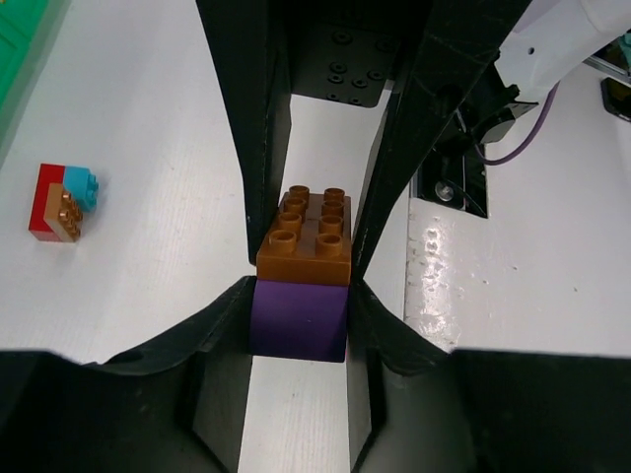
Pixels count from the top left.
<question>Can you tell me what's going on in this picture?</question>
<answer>Two black robot grippers hold a stacked orange and purple toy brick between them above a pale work surface, with a few more bricks lying to the left.</answer>
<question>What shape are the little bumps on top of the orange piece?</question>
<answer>They are short, round cylinders.</answer>
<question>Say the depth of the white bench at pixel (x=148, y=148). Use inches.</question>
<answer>15.9 inches</answer>
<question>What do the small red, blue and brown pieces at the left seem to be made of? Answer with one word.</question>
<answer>Plastic</answer>
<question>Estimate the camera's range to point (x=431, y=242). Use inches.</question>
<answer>19.4 inches</answer>
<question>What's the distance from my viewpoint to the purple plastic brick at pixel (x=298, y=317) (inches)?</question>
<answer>4.9 inches</answer>
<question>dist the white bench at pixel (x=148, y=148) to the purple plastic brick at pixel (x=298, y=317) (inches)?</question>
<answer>13.8 inches</answer>
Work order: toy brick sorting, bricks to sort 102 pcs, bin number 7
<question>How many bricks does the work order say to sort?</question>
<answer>102 pcs</answer>
